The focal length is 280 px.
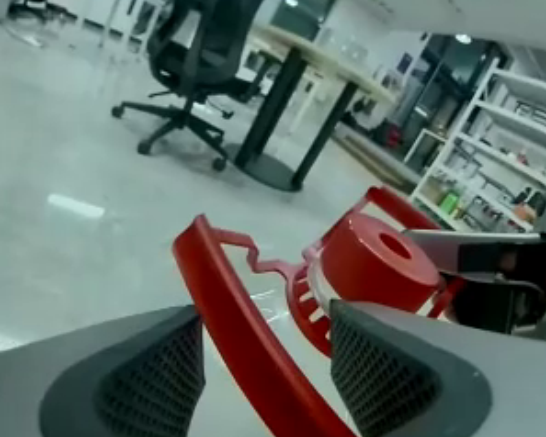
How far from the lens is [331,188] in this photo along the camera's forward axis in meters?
2.09

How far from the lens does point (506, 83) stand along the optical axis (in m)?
2.36

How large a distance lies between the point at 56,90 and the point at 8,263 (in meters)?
1.19

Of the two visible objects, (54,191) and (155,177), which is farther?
(155,177)

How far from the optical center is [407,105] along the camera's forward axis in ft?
17.39

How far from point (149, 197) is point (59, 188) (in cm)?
29.7

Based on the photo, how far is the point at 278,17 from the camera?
173.79 inches

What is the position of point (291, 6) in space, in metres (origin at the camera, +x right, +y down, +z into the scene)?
(0.400, -4.014, 4.326)

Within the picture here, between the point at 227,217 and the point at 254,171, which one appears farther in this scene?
the point at 254,171

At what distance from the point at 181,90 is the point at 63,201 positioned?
65.5cm

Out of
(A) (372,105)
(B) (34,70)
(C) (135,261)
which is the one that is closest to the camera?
(C) (135,261)

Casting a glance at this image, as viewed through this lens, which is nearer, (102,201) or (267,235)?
(102,201)

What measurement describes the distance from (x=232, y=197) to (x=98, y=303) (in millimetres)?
759

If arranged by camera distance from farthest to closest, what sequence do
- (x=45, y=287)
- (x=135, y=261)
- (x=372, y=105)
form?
(x=372, y=105) → (x=135, y=261) → (x=45, y=287)

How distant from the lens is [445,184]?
295.5cm

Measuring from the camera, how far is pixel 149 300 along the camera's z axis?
616 millimetres

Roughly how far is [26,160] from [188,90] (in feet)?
2.20

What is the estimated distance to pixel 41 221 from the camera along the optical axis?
1.924 feet

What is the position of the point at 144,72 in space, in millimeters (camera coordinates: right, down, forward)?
(-1287, -1423, 2334)

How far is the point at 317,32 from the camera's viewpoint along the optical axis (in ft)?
15.20

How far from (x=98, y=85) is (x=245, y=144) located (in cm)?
110.6

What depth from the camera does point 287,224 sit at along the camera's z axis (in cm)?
126.2

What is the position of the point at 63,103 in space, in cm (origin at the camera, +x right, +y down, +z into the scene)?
(-104.0, -53.2, 108.0)
